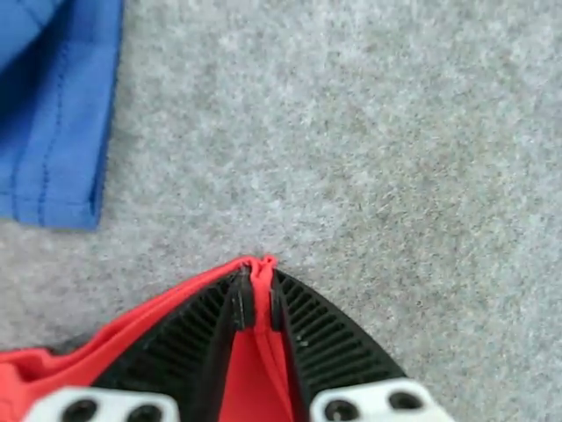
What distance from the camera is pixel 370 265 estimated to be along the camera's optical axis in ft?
0.439

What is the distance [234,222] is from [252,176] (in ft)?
0.049

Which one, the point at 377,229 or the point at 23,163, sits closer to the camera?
the point at 23,163

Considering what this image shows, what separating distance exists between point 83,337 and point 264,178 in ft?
0.229

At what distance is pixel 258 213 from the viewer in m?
0.121

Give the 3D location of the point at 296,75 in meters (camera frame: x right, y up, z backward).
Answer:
(0.007, 0.038, -0.115)

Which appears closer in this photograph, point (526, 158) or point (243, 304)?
point (243, 304)

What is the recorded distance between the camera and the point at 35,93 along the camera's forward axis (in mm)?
97

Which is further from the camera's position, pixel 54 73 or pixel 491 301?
pixel 491 301

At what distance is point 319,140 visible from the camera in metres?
0.121

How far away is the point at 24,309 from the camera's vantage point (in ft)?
0.365

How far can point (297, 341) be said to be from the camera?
0.093m

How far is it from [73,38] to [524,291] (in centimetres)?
17.0

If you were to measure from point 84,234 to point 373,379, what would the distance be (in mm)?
83

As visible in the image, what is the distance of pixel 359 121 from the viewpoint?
0.402 ft

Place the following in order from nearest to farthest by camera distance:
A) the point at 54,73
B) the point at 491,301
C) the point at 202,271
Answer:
1. the point at 54,73
2. the point at 202,271
3. the point at 491,301

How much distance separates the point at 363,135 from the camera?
0.124 m

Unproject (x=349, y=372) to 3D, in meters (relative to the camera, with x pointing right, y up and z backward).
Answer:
(0.016, -0.034, -0.084)

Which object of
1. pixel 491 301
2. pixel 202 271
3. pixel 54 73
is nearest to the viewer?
pixel 54 73

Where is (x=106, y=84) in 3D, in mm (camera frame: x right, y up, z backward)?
(-41, 30, -99)

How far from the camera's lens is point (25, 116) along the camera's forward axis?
0.097 m

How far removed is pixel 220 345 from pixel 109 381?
0.027 meters

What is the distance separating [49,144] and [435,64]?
111mm
